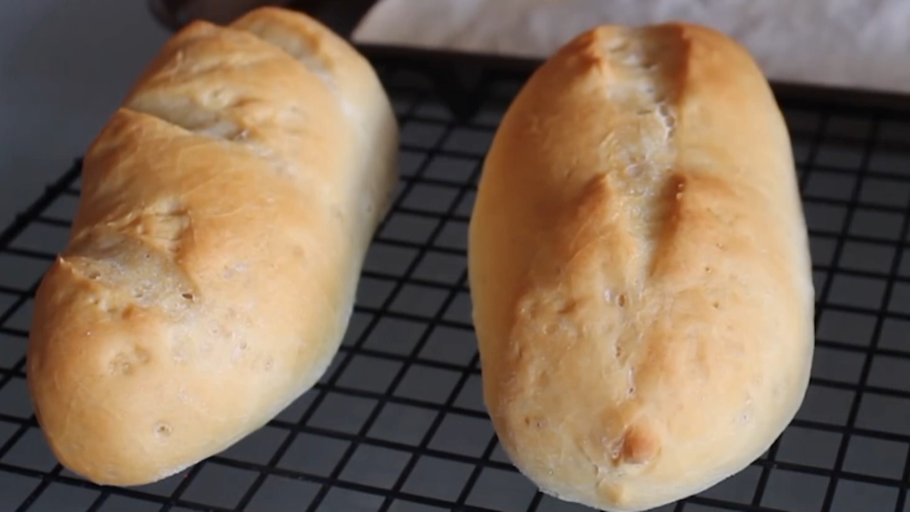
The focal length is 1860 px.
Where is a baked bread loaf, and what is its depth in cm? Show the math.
Location: (209, 248)
Opposite edges: (93, 477), (322, 25)
Size in the image = sqrt((322 - 93)^2 + (477 - 25)^2) = 507 px
Actual size: about 16.0 cm
Distance from the camera = focal length * actual size / size in the image = 1860 * 16.0 / 507 = 58.7 cm
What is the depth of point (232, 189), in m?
0.597
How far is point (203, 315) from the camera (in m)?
0.563
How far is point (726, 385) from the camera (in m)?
0.537
